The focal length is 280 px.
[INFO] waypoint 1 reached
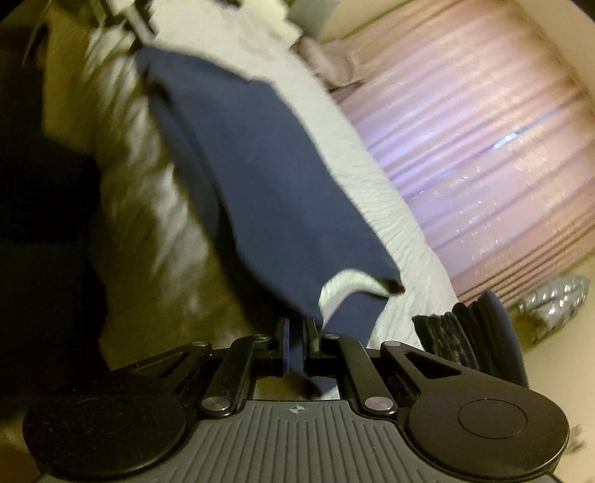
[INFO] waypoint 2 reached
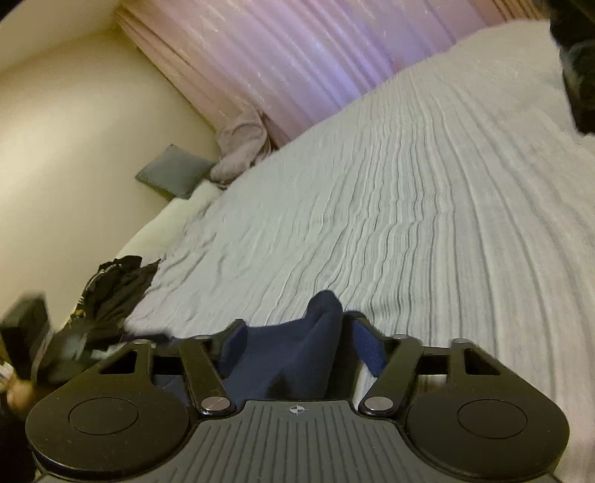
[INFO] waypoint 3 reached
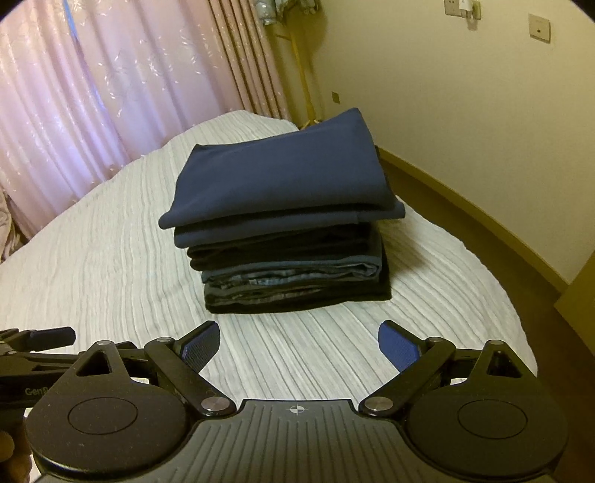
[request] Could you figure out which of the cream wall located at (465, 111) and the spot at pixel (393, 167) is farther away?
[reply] The spot at pixel (393, 167).
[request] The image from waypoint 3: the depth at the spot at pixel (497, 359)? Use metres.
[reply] Around 0.07 m.
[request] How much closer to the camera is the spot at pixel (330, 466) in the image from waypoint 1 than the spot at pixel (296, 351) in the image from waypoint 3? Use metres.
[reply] 0.38 m.
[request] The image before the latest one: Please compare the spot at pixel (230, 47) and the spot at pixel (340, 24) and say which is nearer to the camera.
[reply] The spot at pixel (340, 24).
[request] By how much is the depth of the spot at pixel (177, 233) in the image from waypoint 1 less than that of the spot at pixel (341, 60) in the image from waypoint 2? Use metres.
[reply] 1.28 m.
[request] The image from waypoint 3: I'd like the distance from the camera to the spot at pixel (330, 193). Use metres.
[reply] Around 0.35 m.
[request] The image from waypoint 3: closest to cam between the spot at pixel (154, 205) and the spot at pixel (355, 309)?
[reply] The spot at pixel (355, 309).
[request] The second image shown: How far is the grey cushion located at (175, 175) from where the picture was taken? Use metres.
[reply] Around 1.81 m.
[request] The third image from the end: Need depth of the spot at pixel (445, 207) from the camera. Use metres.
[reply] Around 1.89 m.
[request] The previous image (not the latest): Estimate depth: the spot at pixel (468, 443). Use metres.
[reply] Around 0.04 m.
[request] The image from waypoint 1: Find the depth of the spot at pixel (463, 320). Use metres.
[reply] Around 0.49 m.
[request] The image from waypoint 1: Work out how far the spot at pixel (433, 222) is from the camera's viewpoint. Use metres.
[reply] Around 1.94 m.
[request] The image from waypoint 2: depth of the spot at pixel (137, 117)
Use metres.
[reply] Around 1.73 m.
